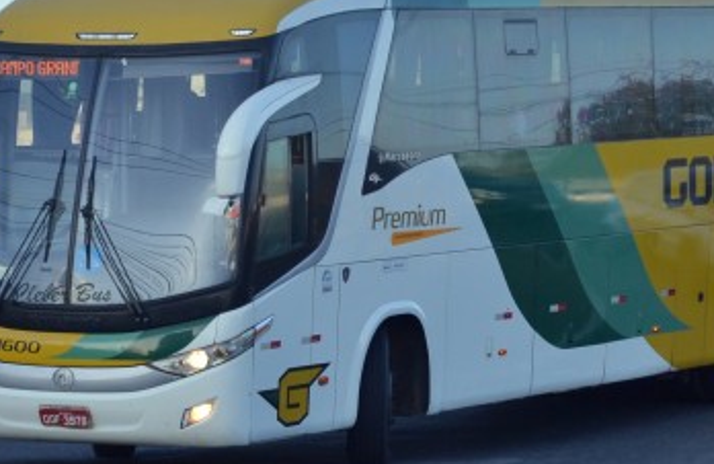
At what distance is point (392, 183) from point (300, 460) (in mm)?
2280

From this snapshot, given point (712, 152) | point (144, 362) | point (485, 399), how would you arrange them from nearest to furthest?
point (144, 362)
point (485, 399)
point (712, 152)

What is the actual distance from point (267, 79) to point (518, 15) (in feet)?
11.6

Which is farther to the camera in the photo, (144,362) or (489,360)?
(489,360)

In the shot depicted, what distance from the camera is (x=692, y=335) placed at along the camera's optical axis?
18500mm

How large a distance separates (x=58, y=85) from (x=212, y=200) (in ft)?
4.52

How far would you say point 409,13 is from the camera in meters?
15.1

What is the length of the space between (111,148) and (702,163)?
6981 millimetres

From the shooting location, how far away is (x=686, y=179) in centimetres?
1833

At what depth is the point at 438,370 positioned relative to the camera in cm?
1525

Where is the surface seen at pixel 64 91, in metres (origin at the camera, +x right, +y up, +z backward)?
(-1.93, 0.93, -13.62)

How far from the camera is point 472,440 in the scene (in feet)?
57.8

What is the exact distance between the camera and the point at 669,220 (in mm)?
18147

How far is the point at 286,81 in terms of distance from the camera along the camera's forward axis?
1356 centimetres

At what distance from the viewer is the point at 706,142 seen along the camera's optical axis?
1859 cm

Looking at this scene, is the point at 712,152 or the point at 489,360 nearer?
the point at 489,360

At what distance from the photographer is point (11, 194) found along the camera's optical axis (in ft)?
44.6

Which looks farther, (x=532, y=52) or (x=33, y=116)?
(x=532, y=52)

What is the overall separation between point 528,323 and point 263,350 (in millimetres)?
3474

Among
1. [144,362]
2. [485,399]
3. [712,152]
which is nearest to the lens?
[144,362]

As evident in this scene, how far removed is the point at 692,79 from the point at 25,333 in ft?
24.4

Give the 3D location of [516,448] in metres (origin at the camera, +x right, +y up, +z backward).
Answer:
(1.31, -1.78, -17.04)

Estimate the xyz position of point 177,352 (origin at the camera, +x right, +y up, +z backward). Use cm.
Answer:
(-114, -76, -1319)
